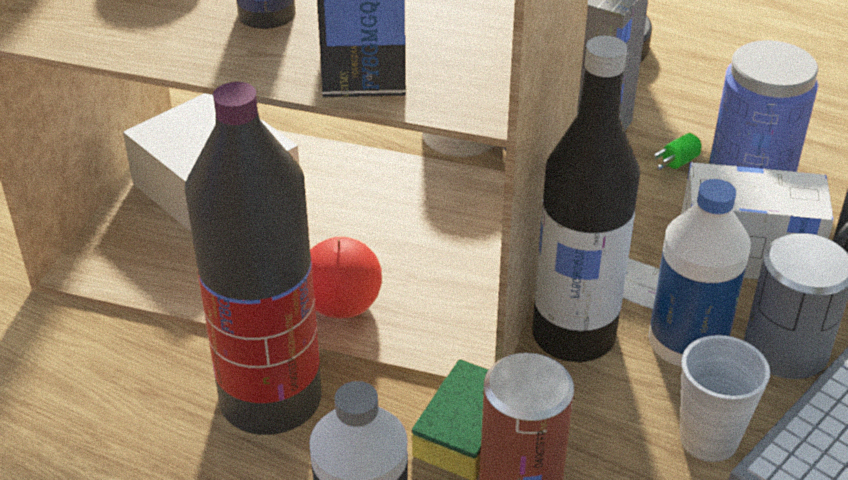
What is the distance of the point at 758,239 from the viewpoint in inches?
45.06

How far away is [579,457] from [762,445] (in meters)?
0.148

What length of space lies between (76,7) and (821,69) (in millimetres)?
857

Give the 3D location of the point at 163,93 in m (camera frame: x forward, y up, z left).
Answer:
(1.340, 0.158, 0.280)

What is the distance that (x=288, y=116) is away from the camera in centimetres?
137.5

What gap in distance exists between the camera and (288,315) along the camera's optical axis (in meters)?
0.955

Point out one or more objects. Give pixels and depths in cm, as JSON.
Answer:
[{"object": "can", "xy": [798, 304], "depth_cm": 102.0}]

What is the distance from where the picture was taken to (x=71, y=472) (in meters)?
1.004

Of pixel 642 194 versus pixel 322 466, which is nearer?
pixel 322 466

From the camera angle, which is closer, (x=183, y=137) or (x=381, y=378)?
(x=381, y=378)

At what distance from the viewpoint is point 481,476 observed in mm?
975

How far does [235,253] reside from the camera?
90.1cm

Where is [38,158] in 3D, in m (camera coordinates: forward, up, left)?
(1.119, 0.073, 0.346)

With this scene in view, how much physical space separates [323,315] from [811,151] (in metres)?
0.565

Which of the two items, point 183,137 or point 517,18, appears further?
point 183,137

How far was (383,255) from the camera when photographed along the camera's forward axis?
1192 millimetres

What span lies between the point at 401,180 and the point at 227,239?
0.407 m

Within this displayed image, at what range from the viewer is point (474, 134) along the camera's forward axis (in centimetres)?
89.8
